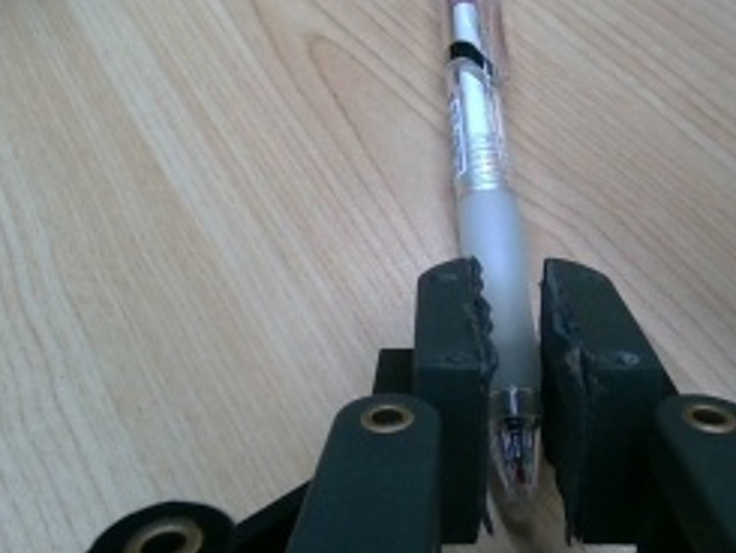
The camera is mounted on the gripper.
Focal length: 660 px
Could you figure out which of the spot at (497,410) and the unmarked pen at (482,142) is farther away?
The unmarked pen at (482,142).

Now find how far the unmarked pen at (482,142) is from the spot at (58,308). (in cm) Roughly is fine.
Around 9 centimetres.

From where this photo was taken, how far away is the spot at (449,67), in cm? Roughly is fine.
Around 14 centimetres.

what is distance of the spot at (58,308) to the camera
(in cm) Roughly is fine.
Around 13 centimetres.

Compared with the spot at (665,356), is the spot at (16,244) closer to the camera?
No.

